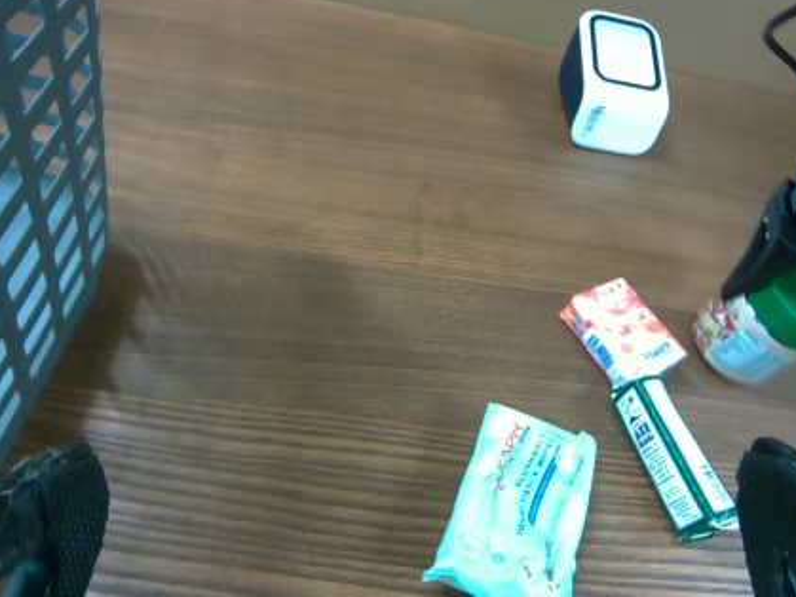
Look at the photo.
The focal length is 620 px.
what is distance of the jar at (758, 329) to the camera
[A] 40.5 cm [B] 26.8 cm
[A]
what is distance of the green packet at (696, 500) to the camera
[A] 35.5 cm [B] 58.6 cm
[A]
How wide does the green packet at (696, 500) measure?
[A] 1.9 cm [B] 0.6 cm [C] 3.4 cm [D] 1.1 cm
[C]
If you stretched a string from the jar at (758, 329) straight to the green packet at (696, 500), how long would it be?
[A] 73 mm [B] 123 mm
[B]
